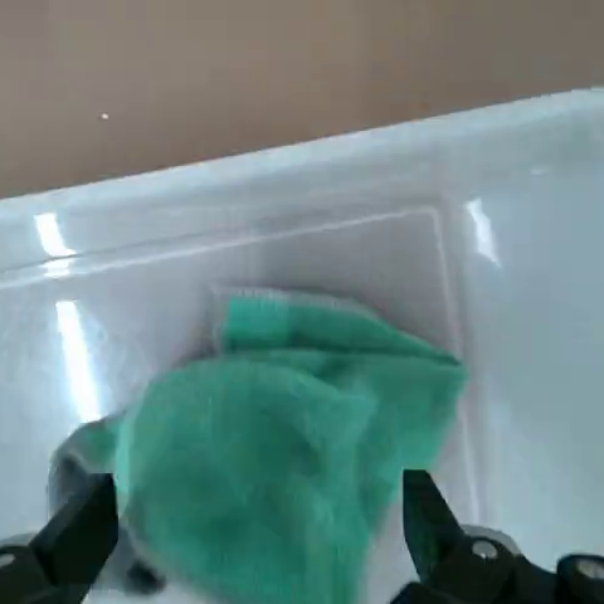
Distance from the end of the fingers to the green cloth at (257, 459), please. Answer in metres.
0.005m away.

